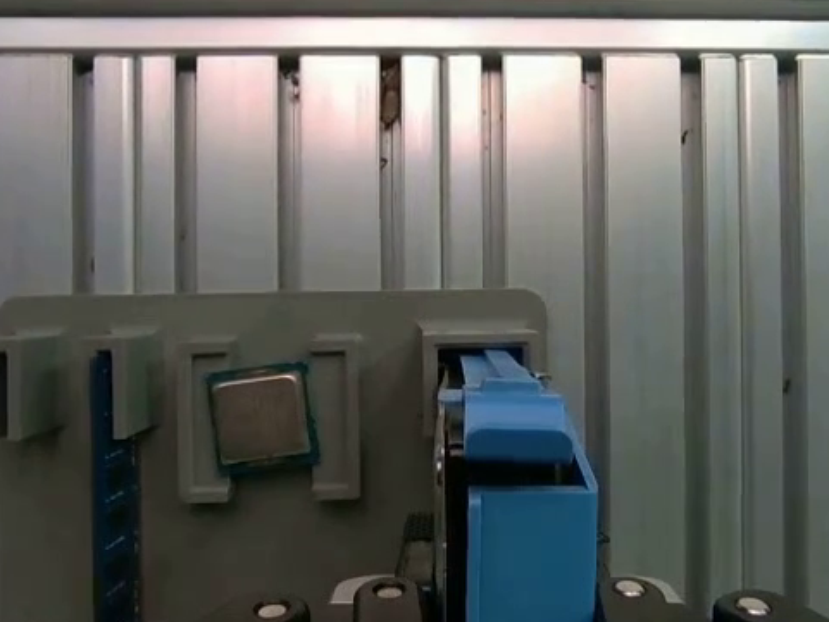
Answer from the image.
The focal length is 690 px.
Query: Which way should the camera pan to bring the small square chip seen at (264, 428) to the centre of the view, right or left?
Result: left
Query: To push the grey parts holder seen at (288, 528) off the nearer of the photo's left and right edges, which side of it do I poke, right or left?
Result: right
